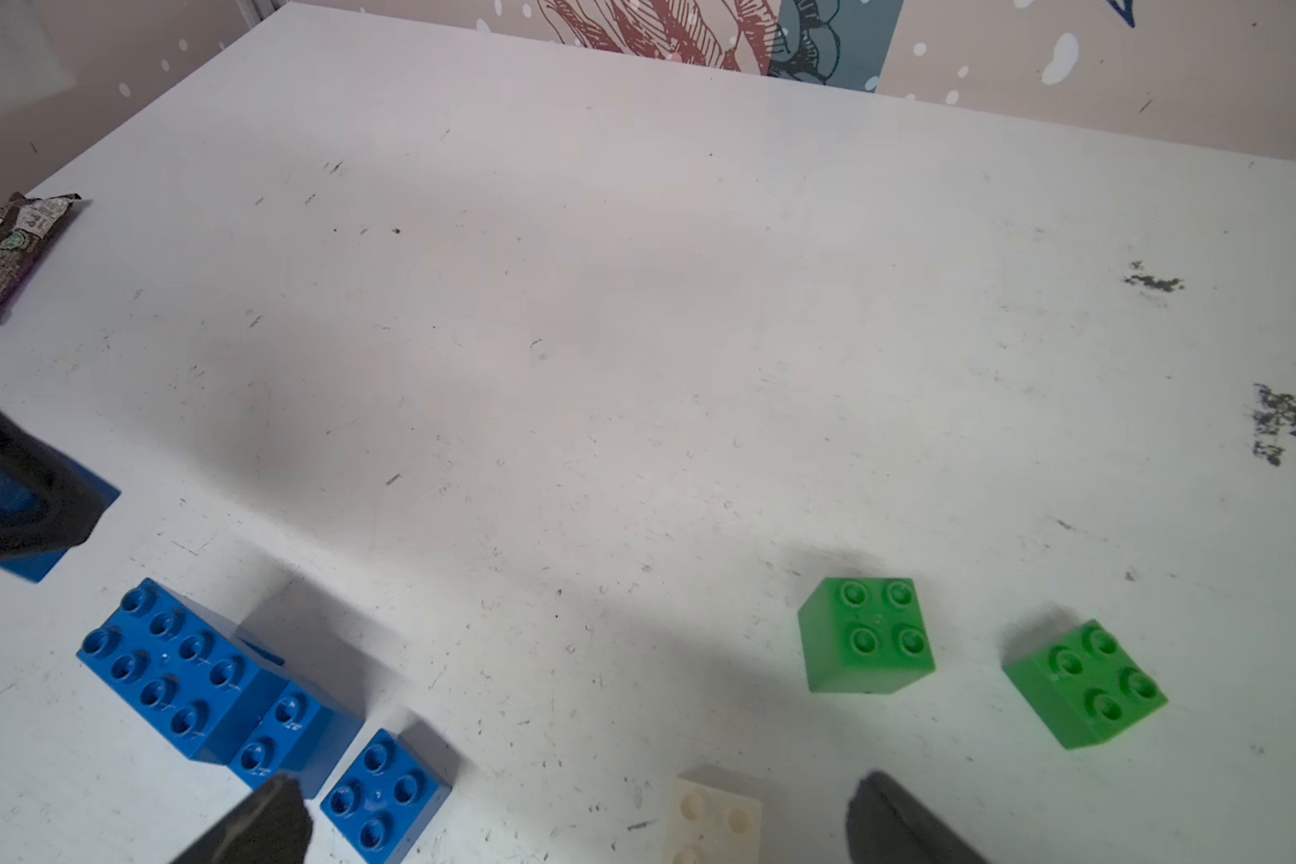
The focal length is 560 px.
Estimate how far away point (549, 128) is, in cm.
43.5
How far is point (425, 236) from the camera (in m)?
0.38
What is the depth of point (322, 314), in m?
0.35
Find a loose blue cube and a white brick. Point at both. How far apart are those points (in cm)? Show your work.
Loose blue cube: pixel (382, 798), depth ≈ 20.0 cm
White brick: pixel (719, 839), depth ≈ 18.5 cm
Difference in the image plane ≈ 11.8 cm
Depth difference = 20.0 − 18.5 = 1.5 cm
Total distance = √(difference in the image plane² + depth difference²) = √(11.8² + 1.5²) = 11.9 cm
